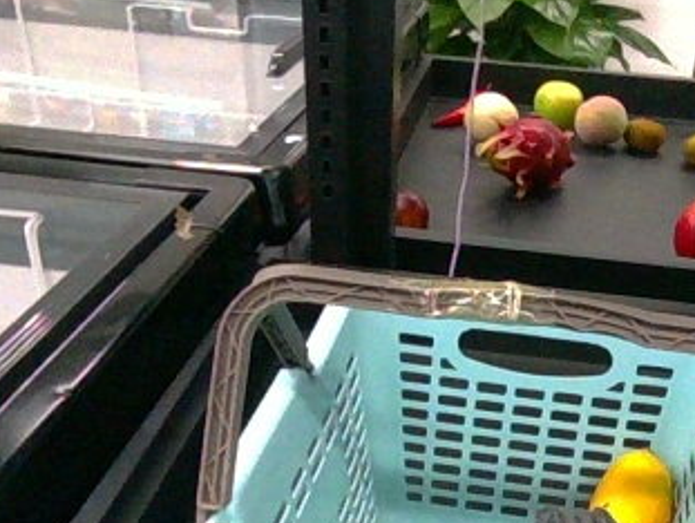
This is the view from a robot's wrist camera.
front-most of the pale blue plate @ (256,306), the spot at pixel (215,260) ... not visible
